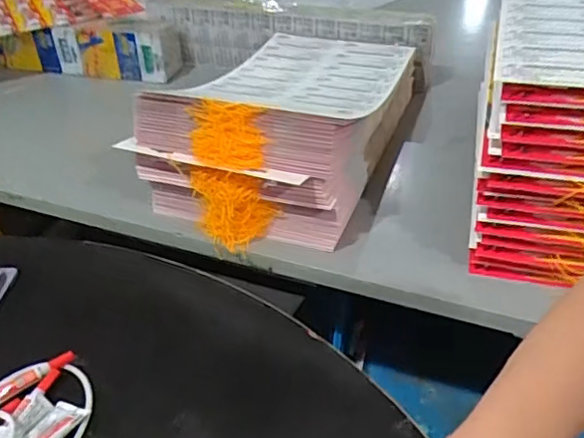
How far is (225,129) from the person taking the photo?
1.992 feet

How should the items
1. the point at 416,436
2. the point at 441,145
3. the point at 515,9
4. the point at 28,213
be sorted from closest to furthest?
the point at 416,436
the point at 515,9
the point at 28,213
the point at 441,145

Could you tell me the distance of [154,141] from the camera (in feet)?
2.165

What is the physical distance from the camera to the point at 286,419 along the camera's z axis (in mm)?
489

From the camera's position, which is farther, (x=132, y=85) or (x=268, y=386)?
(x=132, y=85)

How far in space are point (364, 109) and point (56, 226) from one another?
1.436 feet

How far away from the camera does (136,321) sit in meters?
0.582

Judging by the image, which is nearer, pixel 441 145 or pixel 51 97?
pixel 441 145

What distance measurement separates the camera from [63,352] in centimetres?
54.8

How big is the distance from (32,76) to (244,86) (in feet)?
1.799

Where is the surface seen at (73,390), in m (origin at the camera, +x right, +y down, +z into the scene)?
(-0.199, 0.156, 0.522)

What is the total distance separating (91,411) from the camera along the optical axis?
50.0cm

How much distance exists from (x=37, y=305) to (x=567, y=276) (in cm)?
54.9

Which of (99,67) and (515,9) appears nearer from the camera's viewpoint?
(515,9)

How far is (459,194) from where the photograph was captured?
2.882 ft

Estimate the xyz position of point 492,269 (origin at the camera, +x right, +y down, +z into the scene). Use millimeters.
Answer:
(214, 54, 613)

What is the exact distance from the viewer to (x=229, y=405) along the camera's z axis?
50.4cm

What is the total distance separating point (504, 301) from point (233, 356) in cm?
28.1

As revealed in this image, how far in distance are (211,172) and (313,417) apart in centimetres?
28.1

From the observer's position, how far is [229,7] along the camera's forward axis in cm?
101.1

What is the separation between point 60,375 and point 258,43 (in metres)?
0.713

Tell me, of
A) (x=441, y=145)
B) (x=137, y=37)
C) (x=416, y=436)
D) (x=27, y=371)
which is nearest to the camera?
(x=416, y=436)

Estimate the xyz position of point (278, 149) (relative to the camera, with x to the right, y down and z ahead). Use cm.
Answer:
(-1.5, -7.3, 60.3)
